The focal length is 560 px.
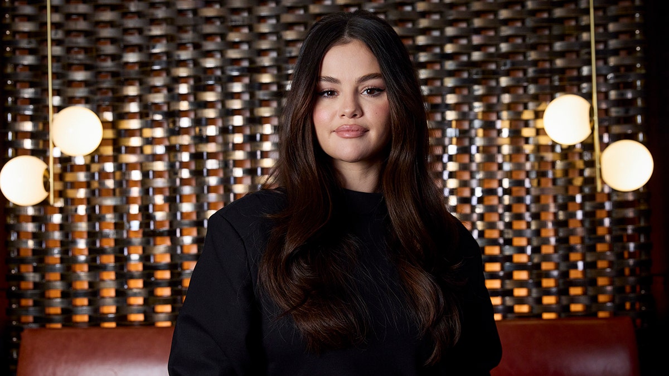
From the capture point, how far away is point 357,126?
4.16ft

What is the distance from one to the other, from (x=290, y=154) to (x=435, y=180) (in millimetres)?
391

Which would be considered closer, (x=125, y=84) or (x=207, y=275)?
(x=207, y=275)

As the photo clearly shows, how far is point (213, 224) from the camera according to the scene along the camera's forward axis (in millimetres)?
1256

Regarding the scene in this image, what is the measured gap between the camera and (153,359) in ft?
7.13

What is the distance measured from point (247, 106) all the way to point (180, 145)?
36 centimetres

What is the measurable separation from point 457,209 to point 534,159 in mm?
420

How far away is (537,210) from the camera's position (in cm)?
258

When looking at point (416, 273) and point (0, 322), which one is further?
point (0, 322)

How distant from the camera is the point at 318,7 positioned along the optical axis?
2.61 metres

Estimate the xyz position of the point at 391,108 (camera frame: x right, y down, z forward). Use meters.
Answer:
(0.13, -0.18, 1.29)

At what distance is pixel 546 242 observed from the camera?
2570 millimetres

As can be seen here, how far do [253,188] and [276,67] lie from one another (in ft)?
1.87

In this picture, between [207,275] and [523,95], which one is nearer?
[207,275]

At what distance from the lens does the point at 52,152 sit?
2418 mm

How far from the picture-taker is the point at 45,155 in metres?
2.61

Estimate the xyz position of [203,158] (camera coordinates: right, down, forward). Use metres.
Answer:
(-0.61, -0.14, 2.60)

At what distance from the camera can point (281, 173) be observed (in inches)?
54.1

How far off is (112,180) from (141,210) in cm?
19

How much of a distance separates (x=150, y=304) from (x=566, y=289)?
1.90m

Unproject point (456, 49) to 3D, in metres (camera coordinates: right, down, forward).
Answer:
(0.56, -0.64, 2.59)
